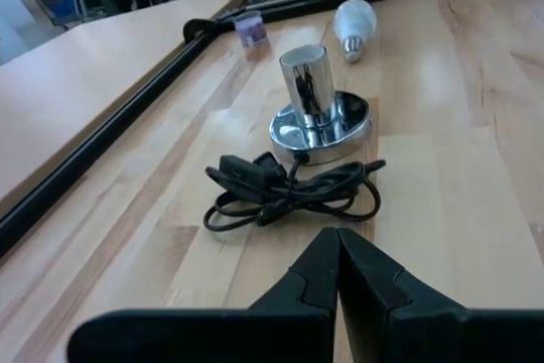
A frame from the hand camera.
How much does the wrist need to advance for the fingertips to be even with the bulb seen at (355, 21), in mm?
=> 365 millimetres forward.
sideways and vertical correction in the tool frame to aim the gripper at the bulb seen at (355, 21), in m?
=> It's 0.050 metres right and 0.110 metres up.
